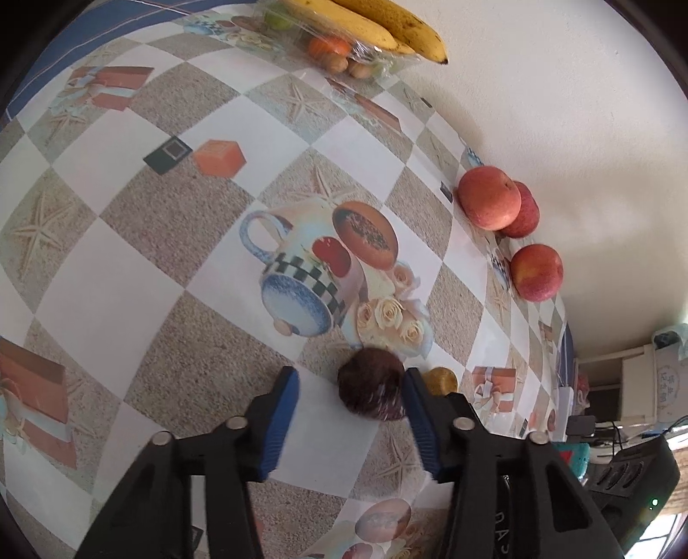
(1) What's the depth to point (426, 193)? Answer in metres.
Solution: 0.212 metres
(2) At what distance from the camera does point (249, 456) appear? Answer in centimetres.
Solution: 6.4 centimetres
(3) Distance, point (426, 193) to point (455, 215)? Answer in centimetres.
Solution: 4.2 centimetres
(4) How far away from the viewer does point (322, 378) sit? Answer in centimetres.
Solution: 13.6 centimetres
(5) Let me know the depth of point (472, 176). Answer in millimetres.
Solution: 226 millimetres
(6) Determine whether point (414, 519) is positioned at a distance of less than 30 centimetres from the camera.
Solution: Yes
